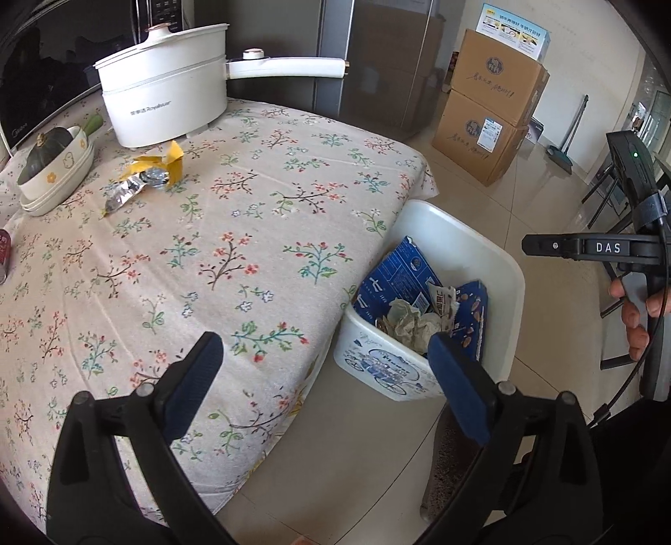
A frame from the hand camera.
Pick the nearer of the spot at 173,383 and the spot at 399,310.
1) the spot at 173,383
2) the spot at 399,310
1) the spot at 173,383
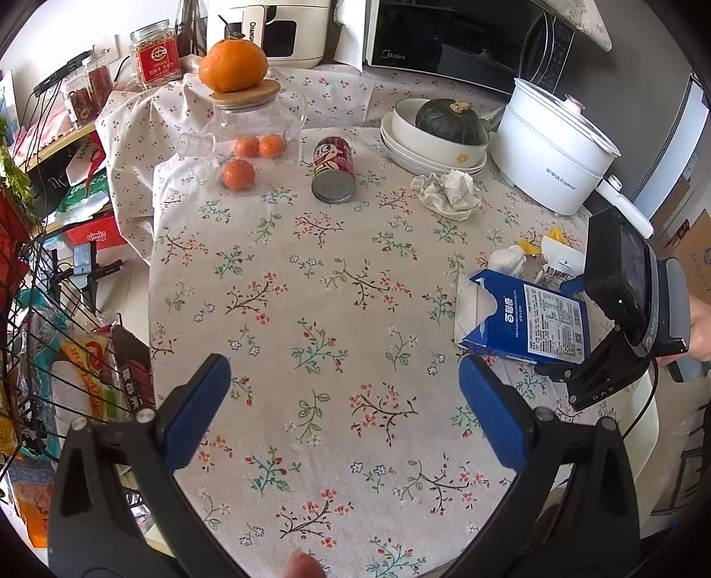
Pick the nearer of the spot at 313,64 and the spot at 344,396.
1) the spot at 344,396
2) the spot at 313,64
1) the spot at 344,396
